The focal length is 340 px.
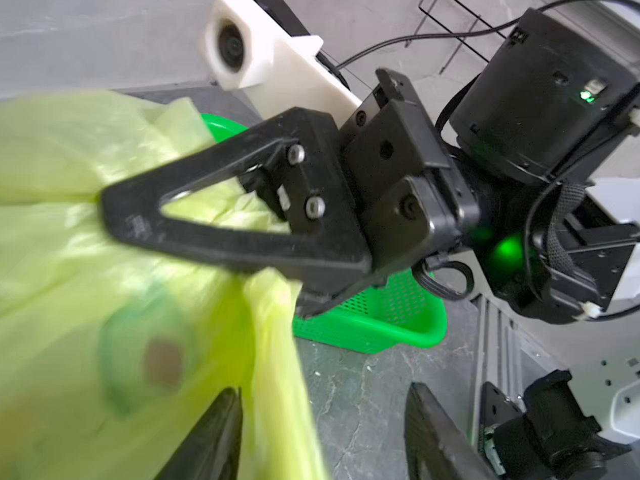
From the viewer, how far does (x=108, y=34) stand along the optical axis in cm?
49.7

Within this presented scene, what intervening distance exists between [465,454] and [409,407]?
2.6cm

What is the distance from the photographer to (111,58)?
1.719 feet

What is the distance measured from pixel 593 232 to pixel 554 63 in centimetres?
10.0

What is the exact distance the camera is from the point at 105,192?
88 millimetres

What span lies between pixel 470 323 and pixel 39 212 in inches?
25.90

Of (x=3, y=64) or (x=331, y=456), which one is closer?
(x=331, y=456)

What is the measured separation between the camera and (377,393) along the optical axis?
1.408 feet

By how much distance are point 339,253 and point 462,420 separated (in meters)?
0.46

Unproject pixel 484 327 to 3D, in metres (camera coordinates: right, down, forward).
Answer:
(0.306, 0.149, 0.640)

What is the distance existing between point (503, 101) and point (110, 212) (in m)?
0.16

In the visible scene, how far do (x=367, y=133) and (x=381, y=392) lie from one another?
1.240 feet

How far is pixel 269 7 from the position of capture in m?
0.16

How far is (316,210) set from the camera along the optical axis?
115 mm

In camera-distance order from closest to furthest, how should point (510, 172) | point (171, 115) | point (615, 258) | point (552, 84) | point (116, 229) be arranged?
point (116, 229), point (171, 115), point (552, 84), point (510, 172), point (615, 258)

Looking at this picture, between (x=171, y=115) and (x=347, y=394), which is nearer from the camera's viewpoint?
(x=171, y=115)

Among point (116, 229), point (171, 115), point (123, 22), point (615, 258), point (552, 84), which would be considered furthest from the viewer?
point (123, 22)

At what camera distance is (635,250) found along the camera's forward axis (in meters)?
0.19

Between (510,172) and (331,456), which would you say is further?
(331,456)

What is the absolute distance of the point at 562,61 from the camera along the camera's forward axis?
0.13 meters

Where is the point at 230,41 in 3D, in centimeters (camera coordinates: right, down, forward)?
(-4.2, -8.7, 15.3)

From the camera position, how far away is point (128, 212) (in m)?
0.09

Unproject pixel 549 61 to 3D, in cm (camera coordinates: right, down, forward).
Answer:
(9.4, -6.9, 13.5)
